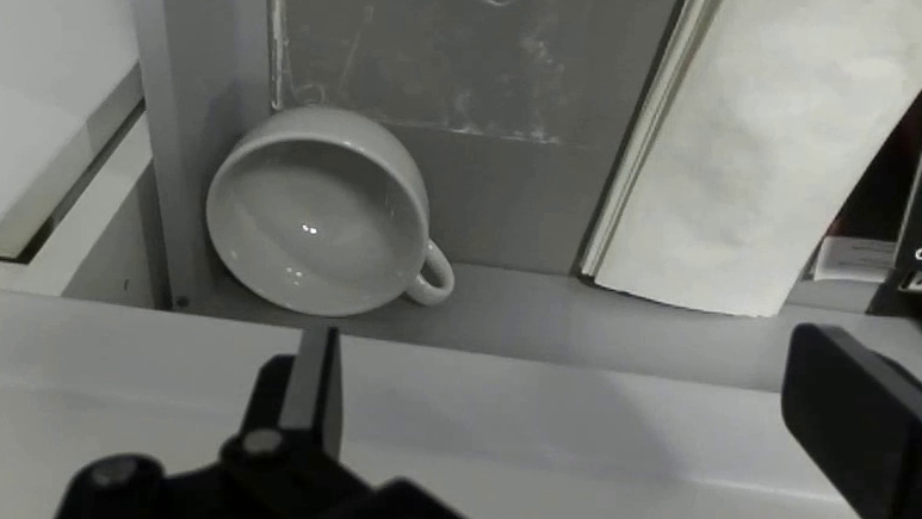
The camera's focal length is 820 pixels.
To bring the white cup at (317, 209) to the middle of the view, should the viewport pan right or left?
Answer: left
Which side edge of the frame is the white cup at (317, 209) farthest from: left or right?
Answer: right
